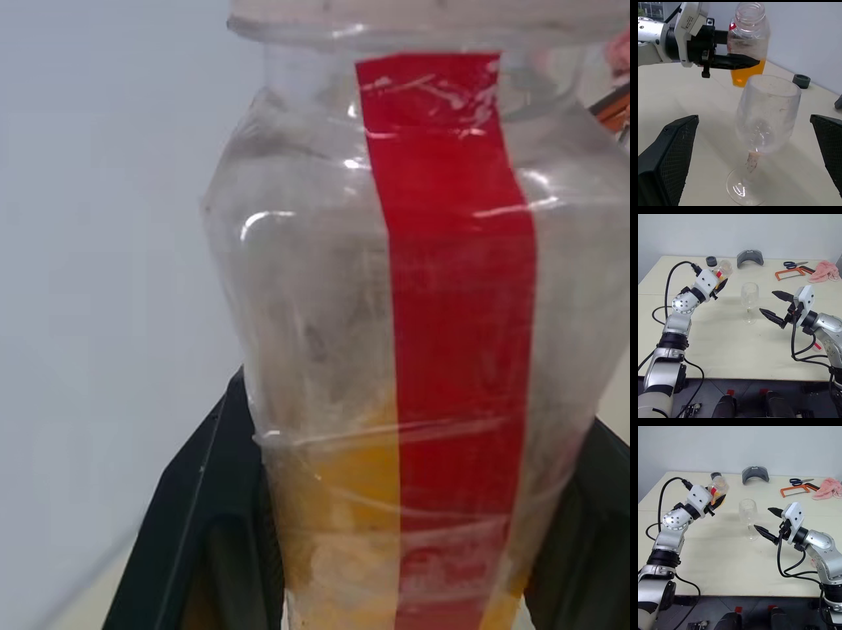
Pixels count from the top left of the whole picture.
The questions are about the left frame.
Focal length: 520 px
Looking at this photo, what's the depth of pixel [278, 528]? 2.6 inches
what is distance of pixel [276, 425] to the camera 2.5 inches
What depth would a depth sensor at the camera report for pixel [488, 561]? 2.5 inches
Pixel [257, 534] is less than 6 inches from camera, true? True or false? True
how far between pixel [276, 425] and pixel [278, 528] 0.6 inches
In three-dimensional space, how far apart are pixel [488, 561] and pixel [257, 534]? 1.1 inches
